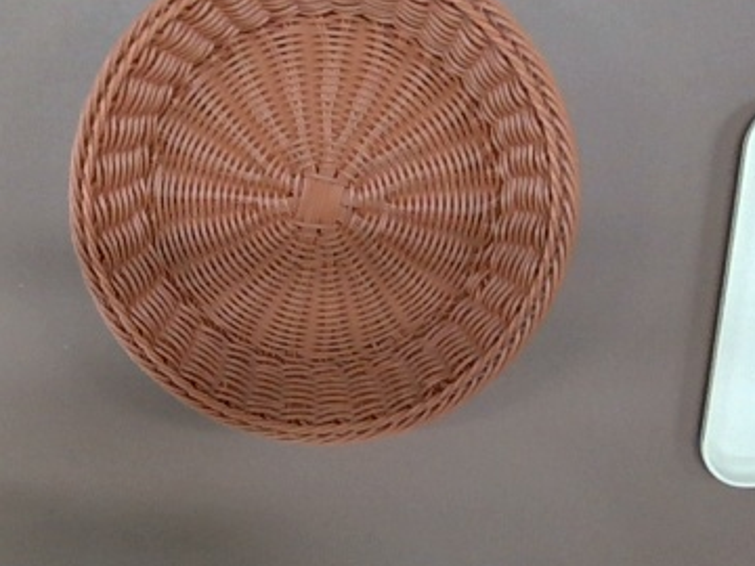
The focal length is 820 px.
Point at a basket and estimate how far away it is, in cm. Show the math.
Location: (324, 177)
Endpoints: (70, 188), (575, 188)
Size in the image = 575 - 70 = 505 px
Real size: about 28.9 cm
Depth = focal length * real size / size in the image = 820 * 28.9 / 505 = 46.9 cm
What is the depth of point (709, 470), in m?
0.568
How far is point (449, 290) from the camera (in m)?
0.523
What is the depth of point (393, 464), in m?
0.575
